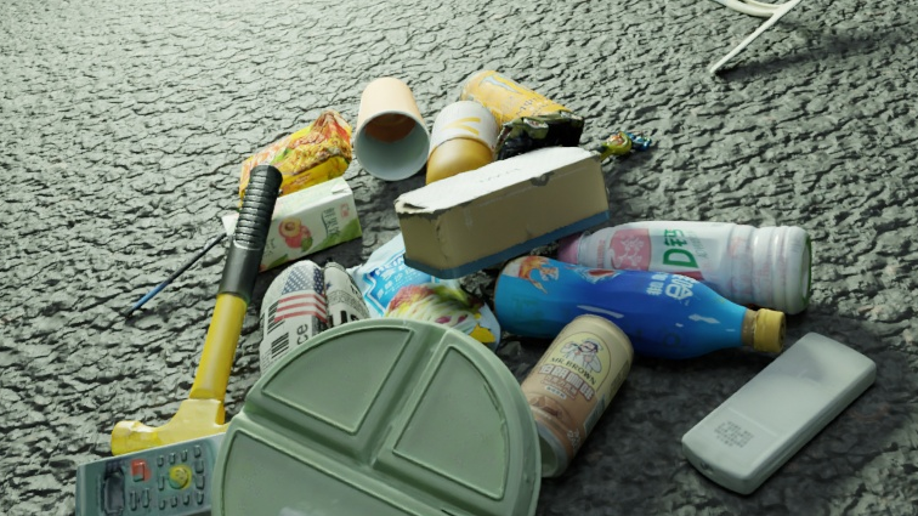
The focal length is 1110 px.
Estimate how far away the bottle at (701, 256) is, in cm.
89.1
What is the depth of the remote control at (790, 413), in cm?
76.8
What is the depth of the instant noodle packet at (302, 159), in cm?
114.1
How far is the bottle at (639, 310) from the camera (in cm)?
85.1
